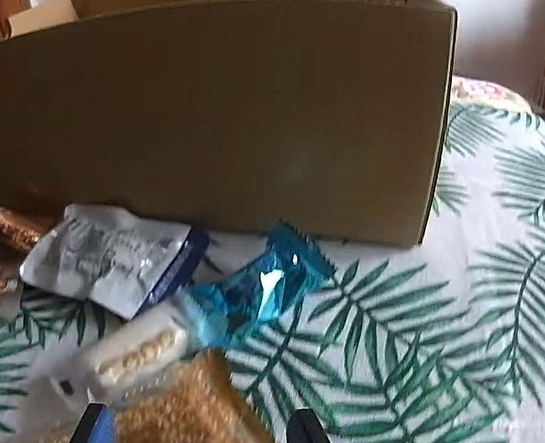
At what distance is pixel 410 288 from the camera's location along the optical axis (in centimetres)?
20.1

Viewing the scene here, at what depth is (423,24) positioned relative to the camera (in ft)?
0.502

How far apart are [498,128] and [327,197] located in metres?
0.238

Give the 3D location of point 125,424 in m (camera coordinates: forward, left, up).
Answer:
(0.125, 0.046, -0.065)

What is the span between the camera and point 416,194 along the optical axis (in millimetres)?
202

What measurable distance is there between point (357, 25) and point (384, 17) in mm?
11

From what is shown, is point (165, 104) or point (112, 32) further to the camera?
point (165, 104)

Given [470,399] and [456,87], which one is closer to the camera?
[470,399]

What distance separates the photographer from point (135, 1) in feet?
1.215

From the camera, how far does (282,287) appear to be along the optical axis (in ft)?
0.597

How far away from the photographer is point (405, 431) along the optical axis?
142mm

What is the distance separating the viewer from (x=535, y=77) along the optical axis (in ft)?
6.022

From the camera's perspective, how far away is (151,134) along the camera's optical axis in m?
0.201

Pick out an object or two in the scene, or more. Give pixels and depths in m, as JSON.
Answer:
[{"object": "blue wrapper", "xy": [262, 285], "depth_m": 0.178}, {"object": "leaf-print bedspread", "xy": [498, 400], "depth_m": 0.150}]

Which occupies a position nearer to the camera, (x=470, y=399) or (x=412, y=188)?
(x=470, y=399)

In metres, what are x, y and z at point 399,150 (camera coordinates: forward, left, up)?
(0.189, -0.056, 0.033)

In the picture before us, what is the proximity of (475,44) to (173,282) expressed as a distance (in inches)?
83.14

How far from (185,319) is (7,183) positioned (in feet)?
0.496
